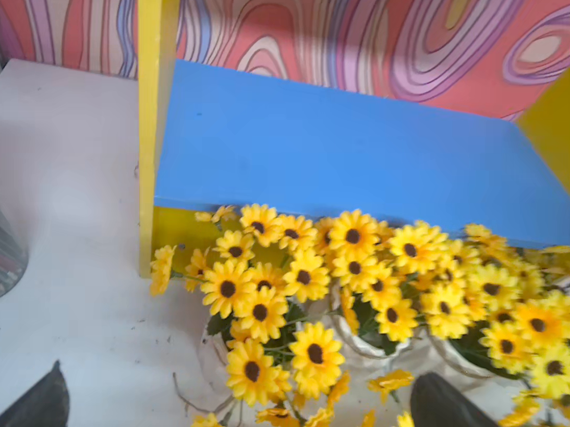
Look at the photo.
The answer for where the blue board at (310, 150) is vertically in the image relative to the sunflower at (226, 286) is up.
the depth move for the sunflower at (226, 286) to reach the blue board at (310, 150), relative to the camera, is farther
